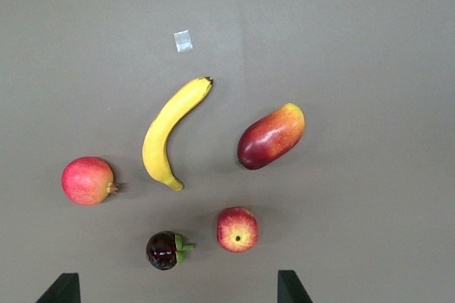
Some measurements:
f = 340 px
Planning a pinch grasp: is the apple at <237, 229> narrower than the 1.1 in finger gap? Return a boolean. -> False
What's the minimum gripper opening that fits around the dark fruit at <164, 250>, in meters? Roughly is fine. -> 0.06 m.
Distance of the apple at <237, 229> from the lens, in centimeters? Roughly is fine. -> 52 cm.
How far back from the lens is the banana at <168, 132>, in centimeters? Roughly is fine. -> 52 cm.
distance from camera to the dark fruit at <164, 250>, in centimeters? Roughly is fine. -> 54 cm.
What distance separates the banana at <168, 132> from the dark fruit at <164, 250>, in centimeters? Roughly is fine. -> 19 cm.
